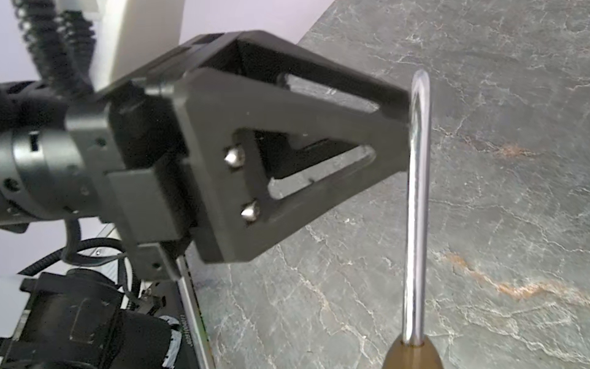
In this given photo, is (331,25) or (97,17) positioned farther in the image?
(331,25)

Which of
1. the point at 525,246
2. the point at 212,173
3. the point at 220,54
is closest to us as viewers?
the point at 212,173

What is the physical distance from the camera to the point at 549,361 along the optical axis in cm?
23.9

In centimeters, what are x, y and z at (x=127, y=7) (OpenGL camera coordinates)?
(-5.1, 5.4, -15.1)

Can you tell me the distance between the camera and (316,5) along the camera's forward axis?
686 millimetres

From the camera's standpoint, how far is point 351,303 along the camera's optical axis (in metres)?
0.372

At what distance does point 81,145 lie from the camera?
146 mm

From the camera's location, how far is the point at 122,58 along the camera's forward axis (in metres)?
0.160

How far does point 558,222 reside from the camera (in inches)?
10.55

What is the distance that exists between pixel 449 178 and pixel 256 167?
0.245 metres

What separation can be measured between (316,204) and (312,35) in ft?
1.704

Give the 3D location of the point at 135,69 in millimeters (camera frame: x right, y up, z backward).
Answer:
(-54, 39, -169)

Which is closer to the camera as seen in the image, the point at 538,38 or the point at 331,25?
the point at 538,38

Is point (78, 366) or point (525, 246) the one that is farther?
point (78, 366)

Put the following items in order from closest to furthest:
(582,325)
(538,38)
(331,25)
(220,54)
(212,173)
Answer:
(212,173) < (220,54) < (582,325) < (538,38) < (331,25)

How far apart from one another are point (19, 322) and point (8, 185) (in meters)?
0.267

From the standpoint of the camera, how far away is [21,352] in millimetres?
406

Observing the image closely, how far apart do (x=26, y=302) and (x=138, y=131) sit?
1.099ft

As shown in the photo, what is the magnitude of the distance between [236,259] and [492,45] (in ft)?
1.142

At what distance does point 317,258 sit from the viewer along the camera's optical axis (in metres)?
0.426

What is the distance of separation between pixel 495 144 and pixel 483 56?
10.3 cm

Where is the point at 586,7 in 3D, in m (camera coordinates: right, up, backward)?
(0.266, 0.155, -0.323)

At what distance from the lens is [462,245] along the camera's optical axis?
31.7cm
